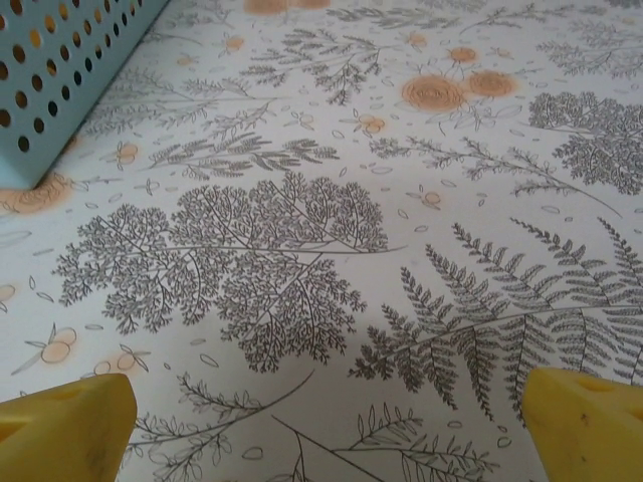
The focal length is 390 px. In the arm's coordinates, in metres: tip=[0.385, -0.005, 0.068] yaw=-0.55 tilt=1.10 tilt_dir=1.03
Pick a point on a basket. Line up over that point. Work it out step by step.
Basket: pixel (63, 47)
Going straight down, the gripper lands at: (331, 439)
Offset right in the image ≈ -0.146 m
Offset up in the image ≈ 0.193 m
Image right, in the arm's axes = (cos(yaw), sin(yaw)) = (cos(-0.55), sin(-0.55)) = (0.853, -0.523)
Image up, in the arm's axes = (-sin(yaw), cos(yaw)) = (0.523, 0.853)
Move = offset right * image right + offset up * image up = -0.146 * (0.853, -0.523) + 0.193 * (0.523, 0.853) = (-0.024, 0.241) m
Goal = tip + move = (0.385, -0.005) + (-0.024, 0.241) = (0.361, 0.236) m
Length of the move = sqrt((-0.024)^2 + 0.241^2) = 0.242 m
Lined up to begin with (within 0.02 m)? 0.242 >= 0.02, so no
